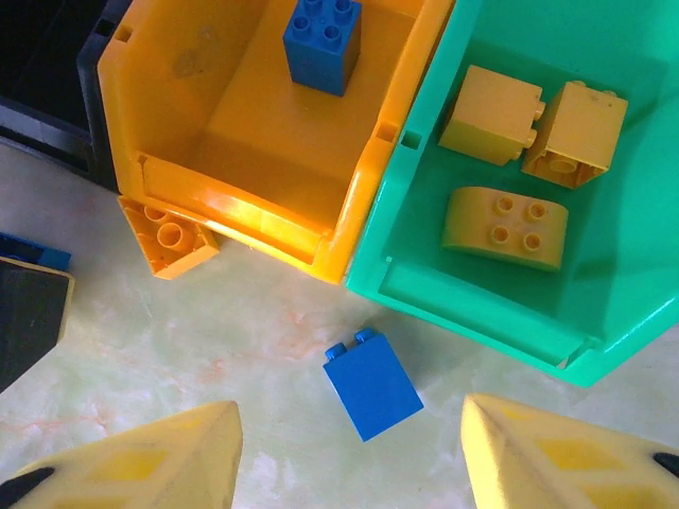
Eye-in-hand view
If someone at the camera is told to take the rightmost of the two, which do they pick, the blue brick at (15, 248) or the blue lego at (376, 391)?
the blue lego
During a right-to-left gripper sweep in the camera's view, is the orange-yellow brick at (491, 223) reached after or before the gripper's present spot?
before
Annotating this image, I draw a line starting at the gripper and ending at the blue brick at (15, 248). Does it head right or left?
left
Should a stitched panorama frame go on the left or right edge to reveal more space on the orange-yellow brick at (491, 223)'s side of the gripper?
right
